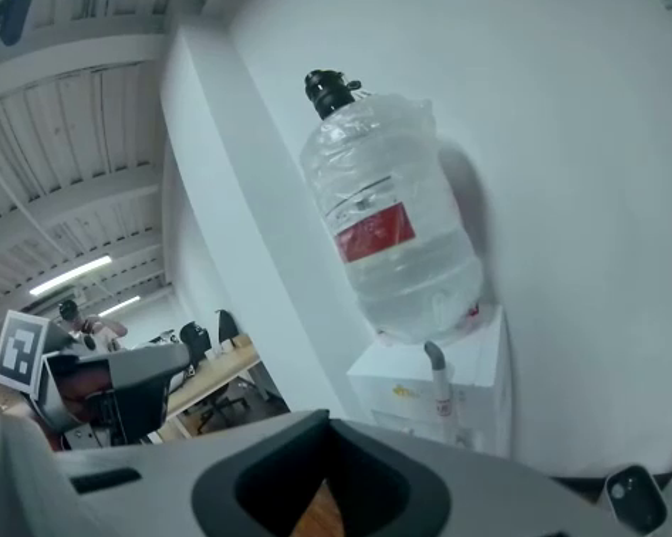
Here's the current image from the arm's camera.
In the real scene, the spot at pixel (186, 229) and the spot at pixel (374, 179) are separated by 2524 millimeters, point to point.
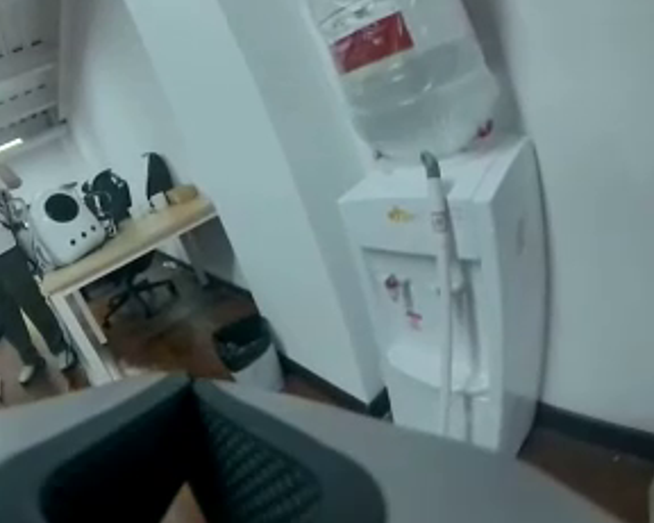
In the real scene, the spot at pixel (250, 192) and the spot at pixel (37, 10) are separated by 3562 millimeters, point to point.
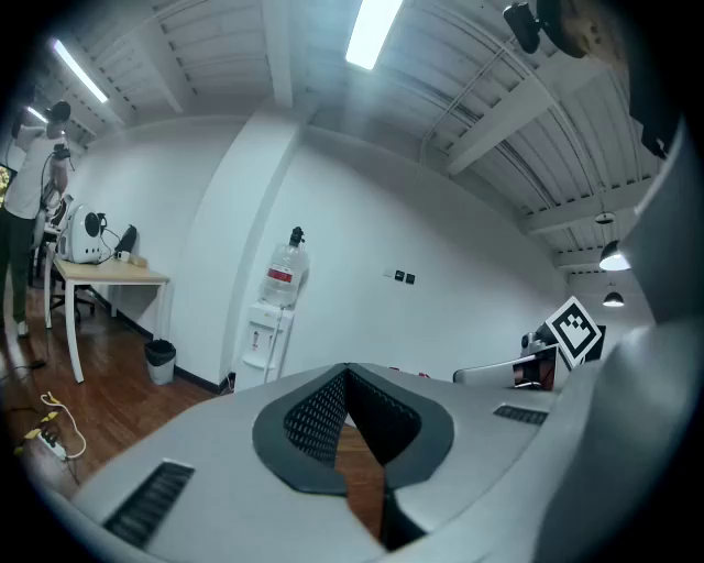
In the real scene, the spot at pixel (354, 305) and the spot at pixel (197, 294) are separated by 1278 millimeters, point to point.
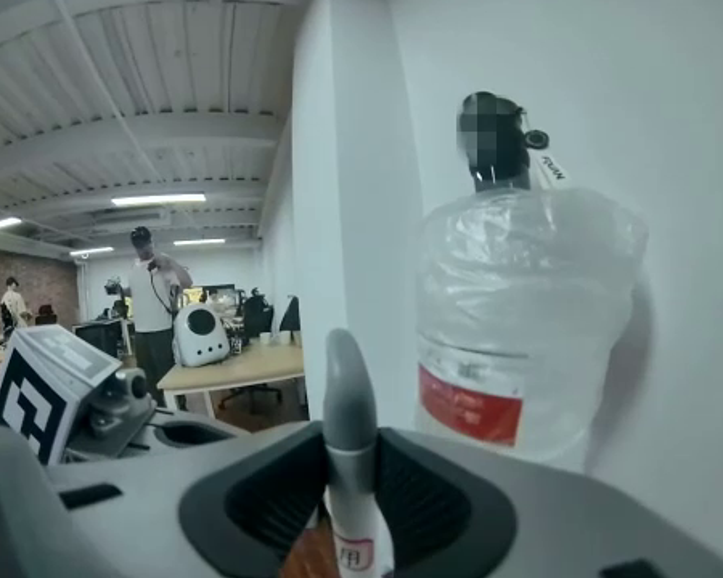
In the real scene, the spot at pixel (172, 246) and the spot at pixel (318, 301) are separated by 4969 millimeters, point to point.
